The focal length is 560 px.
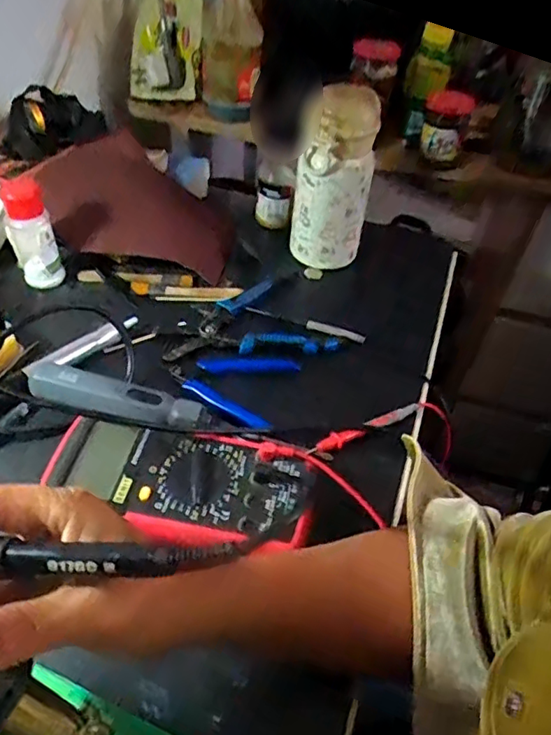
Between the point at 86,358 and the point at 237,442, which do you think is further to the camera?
the point at 86,358

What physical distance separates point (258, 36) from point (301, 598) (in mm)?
830

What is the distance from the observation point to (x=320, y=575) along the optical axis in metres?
0.314

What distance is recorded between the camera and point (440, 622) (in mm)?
310

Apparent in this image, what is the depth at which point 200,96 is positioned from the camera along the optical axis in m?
0.897

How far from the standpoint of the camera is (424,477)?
362 mm

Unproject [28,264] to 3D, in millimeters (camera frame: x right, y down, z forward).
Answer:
(-250, -104, 563)

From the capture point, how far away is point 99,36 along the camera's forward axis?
891 mm

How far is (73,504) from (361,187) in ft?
1.473

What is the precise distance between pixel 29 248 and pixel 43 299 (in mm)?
54

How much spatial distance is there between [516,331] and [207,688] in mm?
893

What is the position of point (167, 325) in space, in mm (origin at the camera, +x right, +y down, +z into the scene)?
(-105, -41, 541)

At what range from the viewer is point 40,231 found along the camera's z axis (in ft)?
1.769

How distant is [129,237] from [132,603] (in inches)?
22.21

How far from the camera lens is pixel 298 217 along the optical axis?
613mm

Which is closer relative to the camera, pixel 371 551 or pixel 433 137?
pixel 371 551

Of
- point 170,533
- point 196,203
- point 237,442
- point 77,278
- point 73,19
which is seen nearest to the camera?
point 170,533

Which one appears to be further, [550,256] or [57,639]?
[550,256]

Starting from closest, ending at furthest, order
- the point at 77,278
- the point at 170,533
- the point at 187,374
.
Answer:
the point at 170,533
the point at 187,374
the point at 77,278

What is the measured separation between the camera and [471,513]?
1.144ft

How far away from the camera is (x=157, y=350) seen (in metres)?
0.517

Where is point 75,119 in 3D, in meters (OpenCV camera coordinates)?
(-0.245, -0.304, 0.684)

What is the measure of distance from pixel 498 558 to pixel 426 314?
1.411ft
